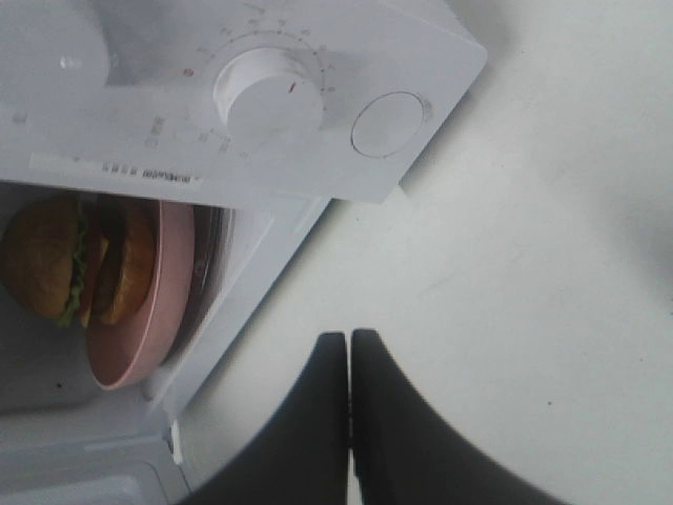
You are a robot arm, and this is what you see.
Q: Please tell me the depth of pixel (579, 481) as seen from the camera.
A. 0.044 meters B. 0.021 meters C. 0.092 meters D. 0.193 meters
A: D
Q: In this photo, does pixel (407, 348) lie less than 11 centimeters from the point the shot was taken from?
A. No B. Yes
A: A
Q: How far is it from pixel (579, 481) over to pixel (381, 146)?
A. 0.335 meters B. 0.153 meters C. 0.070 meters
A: B
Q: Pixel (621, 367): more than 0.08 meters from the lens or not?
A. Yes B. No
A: A
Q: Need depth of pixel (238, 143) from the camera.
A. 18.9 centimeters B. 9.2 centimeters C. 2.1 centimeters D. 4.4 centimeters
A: A
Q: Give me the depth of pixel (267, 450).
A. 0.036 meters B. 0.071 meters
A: B
